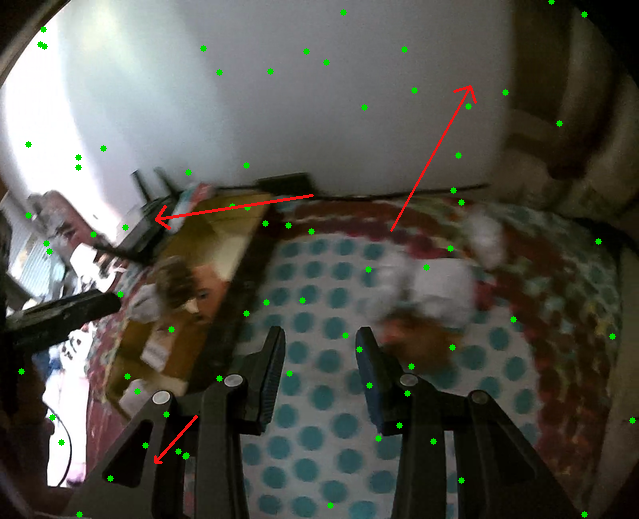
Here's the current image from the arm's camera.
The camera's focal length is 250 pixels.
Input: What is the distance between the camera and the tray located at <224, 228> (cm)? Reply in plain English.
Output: The estimated depth of the tray located at <224, 228> from the camera is 37cm.
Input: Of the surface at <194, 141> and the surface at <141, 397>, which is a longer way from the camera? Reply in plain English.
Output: Of the surface at <194, 141> and the surface at <141, 397>, the more remote from the camera is the surface at <194, 141>.
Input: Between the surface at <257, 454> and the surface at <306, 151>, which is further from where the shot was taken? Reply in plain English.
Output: Comparing how far the surface at <306, 151> and the surface at <257, 454> are from the camera, the farther is the surface at <306, 151>.
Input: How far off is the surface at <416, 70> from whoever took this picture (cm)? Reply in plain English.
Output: From the viewpoint of this photo, the surface at <416, 70> is 18cm away.
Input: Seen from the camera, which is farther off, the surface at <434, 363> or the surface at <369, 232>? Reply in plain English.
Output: Seen from the camera, of the surface at <434, 363> and the surface at <369, 232> the further one is the surface at <369, 232>.
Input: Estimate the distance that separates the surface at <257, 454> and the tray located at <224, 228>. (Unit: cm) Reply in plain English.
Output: The segment joining the surface at <257, 454> and the tray located at <224, 228> has a length of 32cm.
